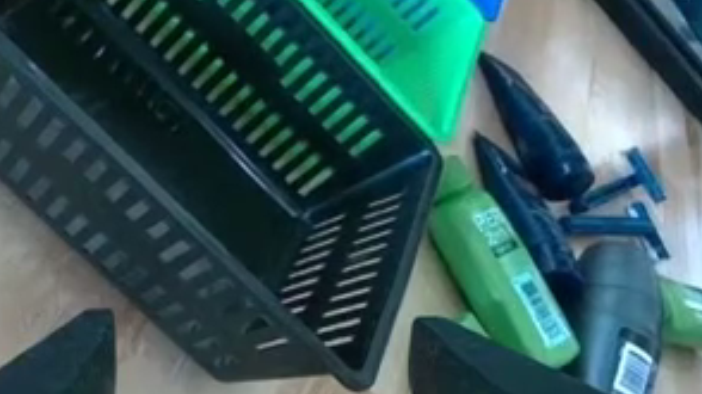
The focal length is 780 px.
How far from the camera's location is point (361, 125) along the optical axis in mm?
279

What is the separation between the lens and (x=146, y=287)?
0.214 meters

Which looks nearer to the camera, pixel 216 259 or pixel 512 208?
pixel 216 259

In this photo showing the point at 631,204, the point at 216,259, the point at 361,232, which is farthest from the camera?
the point at 631,204

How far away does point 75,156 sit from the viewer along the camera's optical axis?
0.186m

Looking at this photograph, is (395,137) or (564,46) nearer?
(395,137)

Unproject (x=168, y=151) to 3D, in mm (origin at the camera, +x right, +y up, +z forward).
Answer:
(-65, 16, 268)

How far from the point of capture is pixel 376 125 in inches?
10.92

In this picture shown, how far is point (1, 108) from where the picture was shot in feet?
0.604

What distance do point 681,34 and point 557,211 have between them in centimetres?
44.1

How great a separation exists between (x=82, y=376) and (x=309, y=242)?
0.673 ft

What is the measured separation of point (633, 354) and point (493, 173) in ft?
0.350

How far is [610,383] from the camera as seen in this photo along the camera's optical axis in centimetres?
34.1

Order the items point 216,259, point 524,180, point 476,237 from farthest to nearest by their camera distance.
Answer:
point 524,180 > point 476,237 > point 216,259

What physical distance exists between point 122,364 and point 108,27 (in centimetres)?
12.6

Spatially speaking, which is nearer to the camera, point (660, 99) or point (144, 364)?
point (144, 364)

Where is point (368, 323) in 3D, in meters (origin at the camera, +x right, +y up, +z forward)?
(0.004, -0.035, 0.218)

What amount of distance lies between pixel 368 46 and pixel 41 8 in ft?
0.531

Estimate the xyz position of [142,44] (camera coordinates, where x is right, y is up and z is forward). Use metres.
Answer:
(-0.077, 0.057, 0.279)

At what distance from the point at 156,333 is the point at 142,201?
5.8 centimetres

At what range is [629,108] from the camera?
2.169 feet

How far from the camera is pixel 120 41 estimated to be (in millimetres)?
273

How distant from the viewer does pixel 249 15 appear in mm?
267
